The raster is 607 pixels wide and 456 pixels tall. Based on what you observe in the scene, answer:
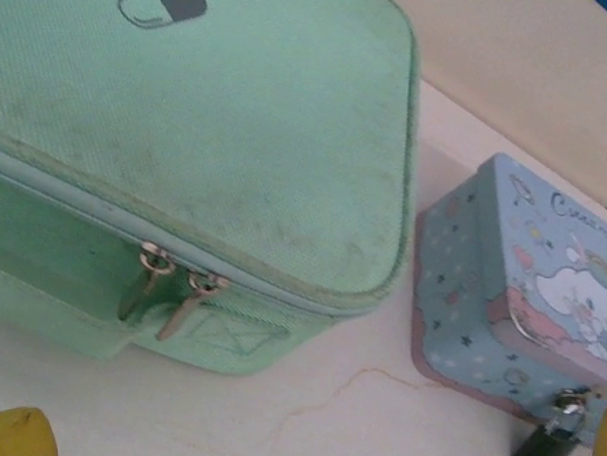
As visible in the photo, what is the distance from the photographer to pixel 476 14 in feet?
1.511

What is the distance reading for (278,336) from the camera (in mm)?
208

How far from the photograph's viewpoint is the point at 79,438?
205 mm

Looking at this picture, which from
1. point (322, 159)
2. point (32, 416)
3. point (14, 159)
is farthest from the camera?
point (322, 159)

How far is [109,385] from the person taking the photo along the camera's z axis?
0.221 m

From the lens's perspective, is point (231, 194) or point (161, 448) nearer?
point (231, 194)

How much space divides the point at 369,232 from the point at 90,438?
0.134 metres

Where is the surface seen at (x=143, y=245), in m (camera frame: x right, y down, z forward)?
(-0.047, 0.005, 0.160)

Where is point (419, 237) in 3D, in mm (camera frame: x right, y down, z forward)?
(78, 7, 365)

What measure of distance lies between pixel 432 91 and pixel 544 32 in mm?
105

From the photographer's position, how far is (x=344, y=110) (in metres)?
0.240

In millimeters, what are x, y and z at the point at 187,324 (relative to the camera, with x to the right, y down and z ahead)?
(-43, 36, 200)

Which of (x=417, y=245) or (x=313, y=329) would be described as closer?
(x=313, y=329)

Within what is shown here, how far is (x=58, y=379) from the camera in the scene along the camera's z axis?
212mm

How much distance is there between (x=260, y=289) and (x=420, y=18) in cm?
37.7

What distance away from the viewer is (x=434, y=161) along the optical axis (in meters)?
0.434

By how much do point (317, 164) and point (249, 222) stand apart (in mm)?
46

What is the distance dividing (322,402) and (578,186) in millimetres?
449

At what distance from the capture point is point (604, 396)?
29.5 centimetres

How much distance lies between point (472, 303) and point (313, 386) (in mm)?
95

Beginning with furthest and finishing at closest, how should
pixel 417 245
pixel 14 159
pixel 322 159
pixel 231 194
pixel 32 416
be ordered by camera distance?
pixel 417 245, pixel 322 159, pixel 231 194, pixel 14 159, pixel 32 416

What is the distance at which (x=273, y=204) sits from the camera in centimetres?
19.0
